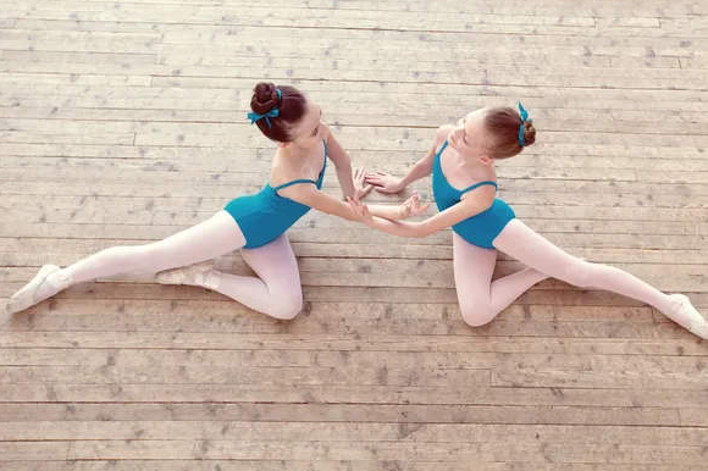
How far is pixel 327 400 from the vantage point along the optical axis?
7.52 ft

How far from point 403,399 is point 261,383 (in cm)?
49

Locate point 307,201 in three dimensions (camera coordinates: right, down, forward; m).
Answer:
(-0.15, -0.11, 2.11)

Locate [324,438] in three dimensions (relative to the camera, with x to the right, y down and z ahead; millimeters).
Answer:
(-99, 676, 2232)

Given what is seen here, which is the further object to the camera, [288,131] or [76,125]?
[76,125]

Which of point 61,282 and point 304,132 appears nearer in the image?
point 304,132

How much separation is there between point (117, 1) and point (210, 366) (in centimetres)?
183

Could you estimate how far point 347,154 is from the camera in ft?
8.39

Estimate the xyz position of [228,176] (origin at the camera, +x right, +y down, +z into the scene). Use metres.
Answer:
(-0.50, -0.24, 2.70)

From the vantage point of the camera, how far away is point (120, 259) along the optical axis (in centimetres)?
234

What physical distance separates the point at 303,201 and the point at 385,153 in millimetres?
752

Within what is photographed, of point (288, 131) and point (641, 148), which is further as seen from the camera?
point (641, 148)

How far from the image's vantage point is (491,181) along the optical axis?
6.86 ft

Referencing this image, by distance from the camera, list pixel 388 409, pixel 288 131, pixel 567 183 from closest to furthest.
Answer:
pixel 288 131 < pixel 388 409 < pixel 567 183

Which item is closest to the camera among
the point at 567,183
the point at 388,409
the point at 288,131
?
the point at 288,131

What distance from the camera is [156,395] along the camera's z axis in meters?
2.28

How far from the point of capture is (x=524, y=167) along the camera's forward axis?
9.02 feet

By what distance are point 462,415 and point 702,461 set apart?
2.62ft

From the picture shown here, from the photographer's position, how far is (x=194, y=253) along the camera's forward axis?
2.31m

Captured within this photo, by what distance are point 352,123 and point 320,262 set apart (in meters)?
0.65

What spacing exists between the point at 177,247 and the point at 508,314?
1.20 meters

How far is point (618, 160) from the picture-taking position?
2775 mm

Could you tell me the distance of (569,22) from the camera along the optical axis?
3143mm
